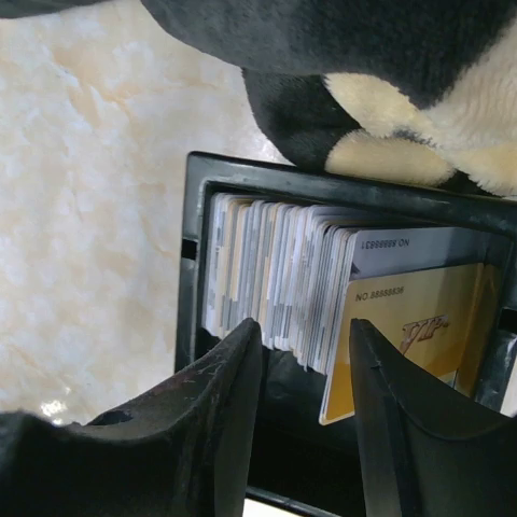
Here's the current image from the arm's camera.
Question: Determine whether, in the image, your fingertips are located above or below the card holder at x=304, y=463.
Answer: above

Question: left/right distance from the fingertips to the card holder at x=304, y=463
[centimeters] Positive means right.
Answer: -0.4

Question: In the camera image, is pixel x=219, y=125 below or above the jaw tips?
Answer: above

